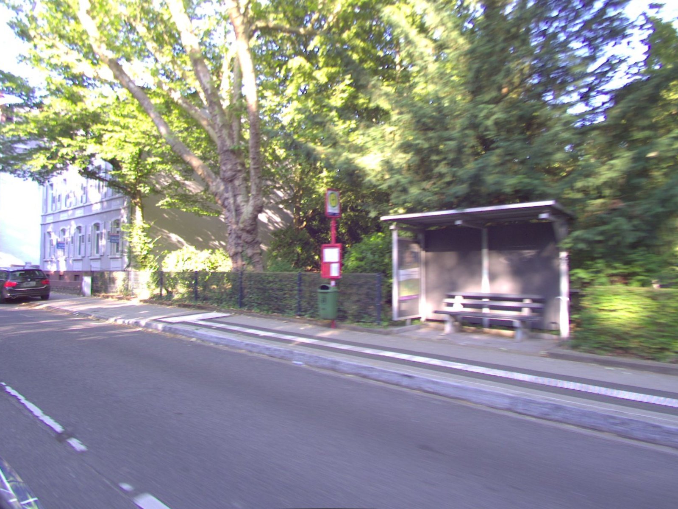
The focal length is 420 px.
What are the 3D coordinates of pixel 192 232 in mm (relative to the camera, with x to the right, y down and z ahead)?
(-8645, -1279, 24797)

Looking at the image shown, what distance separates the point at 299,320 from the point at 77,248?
22944 mm

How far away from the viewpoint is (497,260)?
28.6 ft

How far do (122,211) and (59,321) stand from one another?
12.5 m

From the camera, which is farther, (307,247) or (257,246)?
(307,247)

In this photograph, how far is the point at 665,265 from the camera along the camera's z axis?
693 cm

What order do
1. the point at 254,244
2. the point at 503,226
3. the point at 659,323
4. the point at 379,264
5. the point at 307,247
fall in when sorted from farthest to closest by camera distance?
the point at 307,247, the point at 254,244, the point at 379,264, the point at 503,226, the point at 659,323

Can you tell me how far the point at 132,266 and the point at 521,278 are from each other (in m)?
18.0

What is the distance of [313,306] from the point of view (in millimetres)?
10656

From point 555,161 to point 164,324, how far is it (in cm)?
918

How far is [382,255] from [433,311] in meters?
2.93

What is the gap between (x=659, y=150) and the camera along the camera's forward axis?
273 inches

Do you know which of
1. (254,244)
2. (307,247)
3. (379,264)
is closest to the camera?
(379,264)

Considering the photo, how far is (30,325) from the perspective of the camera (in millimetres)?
10465

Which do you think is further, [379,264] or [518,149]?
[379,264]

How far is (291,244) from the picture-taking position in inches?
795

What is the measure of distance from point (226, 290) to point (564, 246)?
9227 millimetres

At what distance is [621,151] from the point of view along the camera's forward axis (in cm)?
856

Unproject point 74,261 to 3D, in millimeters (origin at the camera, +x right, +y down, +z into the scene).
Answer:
(-16793, 401, 26484)

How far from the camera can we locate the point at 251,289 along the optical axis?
12.1 meters

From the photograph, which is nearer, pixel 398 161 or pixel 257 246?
pixel 398 161

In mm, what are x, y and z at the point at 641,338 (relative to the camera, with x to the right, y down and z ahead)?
(4341, 1173, 6166)

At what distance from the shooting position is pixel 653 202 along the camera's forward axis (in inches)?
259
